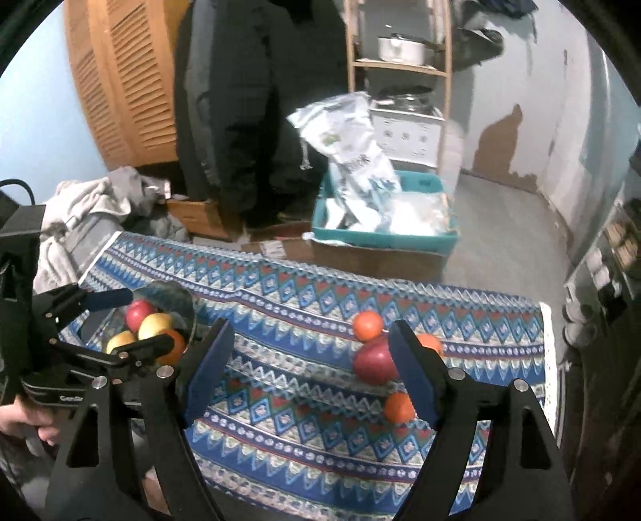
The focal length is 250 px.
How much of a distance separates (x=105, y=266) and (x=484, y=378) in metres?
0.898

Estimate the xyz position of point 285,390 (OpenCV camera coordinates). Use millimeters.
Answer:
(-36, 190, 321)

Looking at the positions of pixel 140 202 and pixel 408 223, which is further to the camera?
pixel 140 202

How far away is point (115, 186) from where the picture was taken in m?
0.645

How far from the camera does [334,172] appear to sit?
560 millimetres

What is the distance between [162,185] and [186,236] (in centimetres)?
27.1

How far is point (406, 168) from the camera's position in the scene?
70.0cm

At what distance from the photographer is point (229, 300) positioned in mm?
422

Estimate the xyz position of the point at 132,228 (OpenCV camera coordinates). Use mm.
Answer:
(-724, -125, 817)

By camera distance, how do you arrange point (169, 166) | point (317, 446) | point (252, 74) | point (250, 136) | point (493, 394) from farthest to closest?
point (169, 166), point (250, 136), point (252, 74), point (317, 446), point (493, 394)

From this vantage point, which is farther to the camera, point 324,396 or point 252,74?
point 252,74

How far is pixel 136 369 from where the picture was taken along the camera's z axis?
12.2 cm

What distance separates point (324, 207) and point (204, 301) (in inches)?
15.21

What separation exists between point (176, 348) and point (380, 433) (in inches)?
12.54

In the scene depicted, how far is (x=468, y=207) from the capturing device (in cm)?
110.7

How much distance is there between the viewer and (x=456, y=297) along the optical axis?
36.5cm

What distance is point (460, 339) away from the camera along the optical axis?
1.100ft
